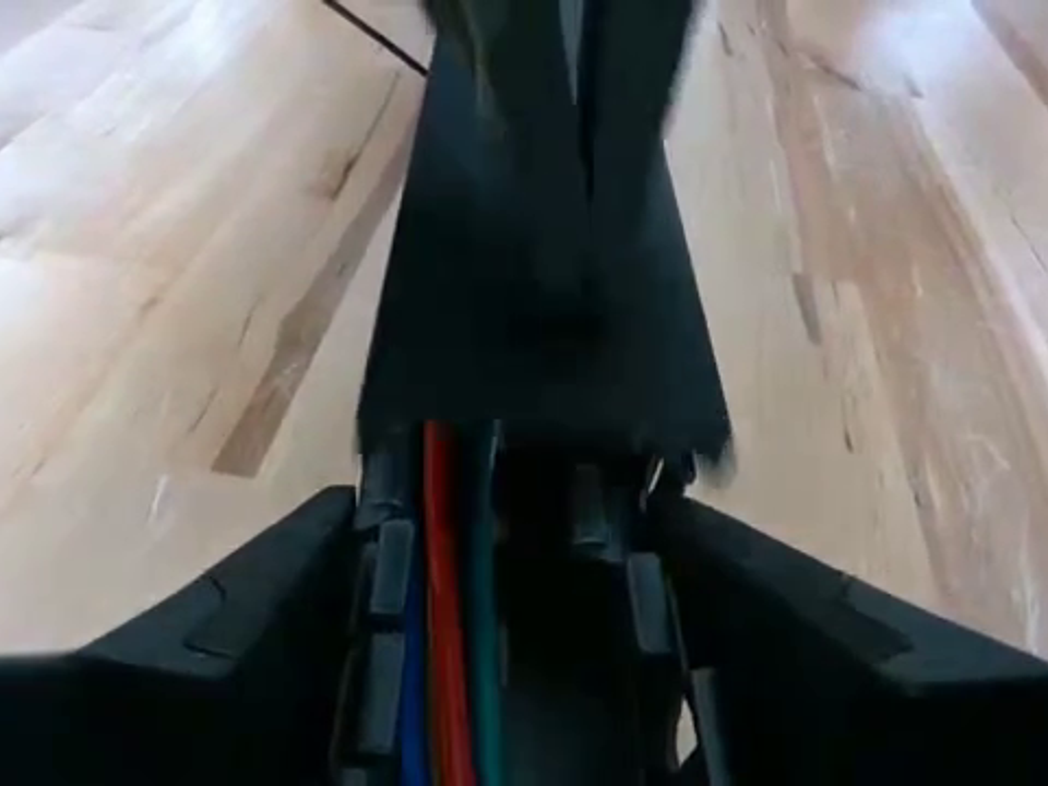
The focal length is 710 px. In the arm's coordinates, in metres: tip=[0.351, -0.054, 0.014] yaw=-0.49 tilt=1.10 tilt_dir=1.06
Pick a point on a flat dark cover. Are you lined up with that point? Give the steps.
Flat dark cover: pixel (536, 328)
Going straight down, the gripper lands at: (507, 523)
Gap right in the picture ≈ 0.003 m
Gap up in the picture ≈ 0.020 m
Picture right, in the arm's axes = (cos(yaw), sin(yaw)) = (cos(-0.49), sin(-0.49)) = (0.882, -0.471)
Picture up, in the arm's axes = (-sin(yaw), cos(yaw)) = (0.471, 0.882)
Move = gap right × picture right + gap up × picture up = 0.003 × (0.882, -0.471) + 0.020 × (0.471, 0.882) = (0.012, 0.016) m
Goal = tip + move = (0.351, -0.054) + (0.012, 0.016) = (0.363, -0.038) m
Length of the move = √(0.012² + 0.016²) = 0.02000 m
Lined up (within 0.02 m)? 0.02000 ≥ 0.02, so no
